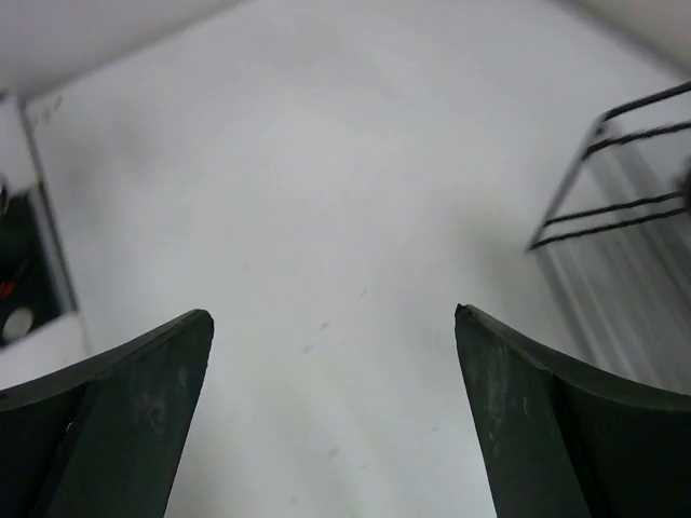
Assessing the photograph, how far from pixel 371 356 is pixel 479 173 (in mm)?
225

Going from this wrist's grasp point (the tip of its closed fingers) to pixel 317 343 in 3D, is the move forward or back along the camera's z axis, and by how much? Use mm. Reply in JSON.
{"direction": "forward", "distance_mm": 237}

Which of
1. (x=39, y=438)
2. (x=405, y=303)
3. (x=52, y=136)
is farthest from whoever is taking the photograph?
(x=52, y=136)

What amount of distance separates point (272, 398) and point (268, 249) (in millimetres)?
149

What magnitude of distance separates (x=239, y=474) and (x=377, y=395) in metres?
0.129

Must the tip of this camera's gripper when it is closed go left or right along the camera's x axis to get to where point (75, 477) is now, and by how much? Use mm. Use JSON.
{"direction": "left", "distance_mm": 44}

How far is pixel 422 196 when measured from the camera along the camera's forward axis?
0.443 metres

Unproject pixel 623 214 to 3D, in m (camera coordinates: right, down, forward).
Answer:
(0.265, -0.046, 0.406)

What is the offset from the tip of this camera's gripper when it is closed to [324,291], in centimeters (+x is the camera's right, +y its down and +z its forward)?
(-1.7, 0.9, 26.0)

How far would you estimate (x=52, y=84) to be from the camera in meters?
0.618

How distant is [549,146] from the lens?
453 mm

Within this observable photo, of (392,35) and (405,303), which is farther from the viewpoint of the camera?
(392,35)

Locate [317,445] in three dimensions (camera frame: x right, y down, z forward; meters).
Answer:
(-0.024, 0.149, 0.346)

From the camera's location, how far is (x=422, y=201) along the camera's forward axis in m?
0.441

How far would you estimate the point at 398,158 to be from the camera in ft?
1.543

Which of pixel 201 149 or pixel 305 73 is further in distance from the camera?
pixel 305 73

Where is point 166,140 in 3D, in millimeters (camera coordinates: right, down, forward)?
(-226, -151, 529)

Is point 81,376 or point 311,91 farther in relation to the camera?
point 311,91

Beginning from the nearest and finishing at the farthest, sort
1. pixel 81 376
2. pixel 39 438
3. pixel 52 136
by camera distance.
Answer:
pixel 39 438 < pixel 81 376 < pixel 52 136

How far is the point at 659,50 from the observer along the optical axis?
497 mm

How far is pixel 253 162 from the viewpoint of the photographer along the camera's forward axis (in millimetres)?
495

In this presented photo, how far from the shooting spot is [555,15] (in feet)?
1.790

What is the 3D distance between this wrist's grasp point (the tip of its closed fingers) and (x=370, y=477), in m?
0.235

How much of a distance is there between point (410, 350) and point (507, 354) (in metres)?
0.278

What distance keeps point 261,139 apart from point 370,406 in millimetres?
331

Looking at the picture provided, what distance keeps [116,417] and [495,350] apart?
0.295 feet

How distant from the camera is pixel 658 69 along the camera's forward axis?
0.483 meters
